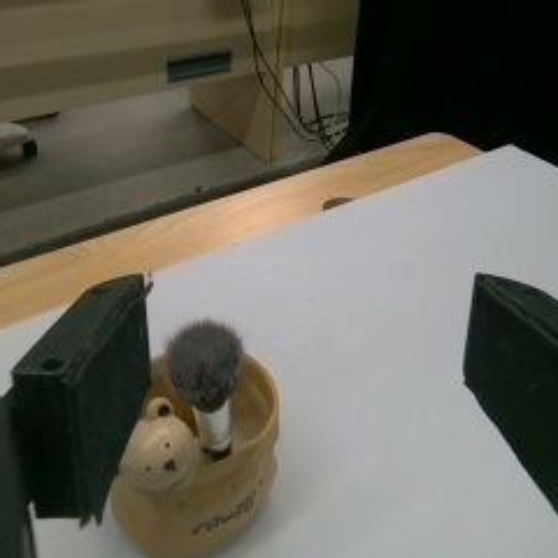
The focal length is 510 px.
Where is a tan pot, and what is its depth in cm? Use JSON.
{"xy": [177, 521], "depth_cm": 22.0}
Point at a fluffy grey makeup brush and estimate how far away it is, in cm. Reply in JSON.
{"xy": [205, 354], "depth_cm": 14.9}
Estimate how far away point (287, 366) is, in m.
0.344
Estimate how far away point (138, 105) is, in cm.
212.7
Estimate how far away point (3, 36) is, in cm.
116.1
